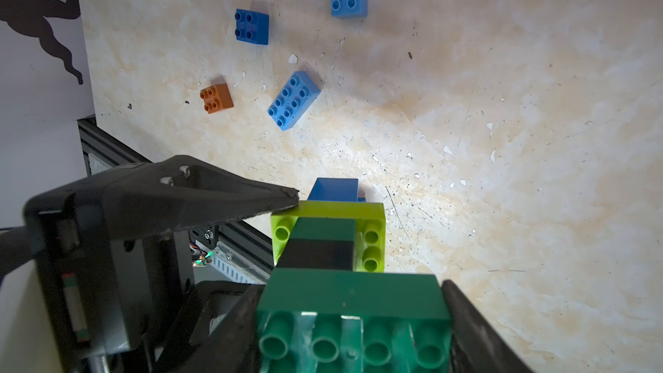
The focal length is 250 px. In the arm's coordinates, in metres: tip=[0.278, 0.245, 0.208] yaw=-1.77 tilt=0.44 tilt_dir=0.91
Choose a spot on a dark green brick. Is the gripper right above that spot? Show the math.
Dark green brick: pixel (348, 293)
Going straight down, the gripper lands at: (350, 298)
Offset right in the image: about 0.003 m
Offset up in the image: about 0.007 m
Image right, in the arm's axes = (cos(yaw), sin(yaw)) = (cos(-1.77), sin(-1.77)) = (-0.198, -0.980)
Image up, in the arm's axes = (-sin(yaw), cos(yaw)) = (0.980, -0.198)
Move = offset right * image right + offset up * image up = 0.003 * (-0.198, -0.980) + 0.007 * (0.980, -0.198) = (0.006, -0.004) m
Goal = tip + move = (0.278, 0.245) + (0.006, -0.004) = (0.284, 0.241) m
Distance to move = sqrt(0.006^2 + (-0.004)^2) = 0.007 m
Lined up (within 0.02 m)? 0.007 < 0.02, so yes
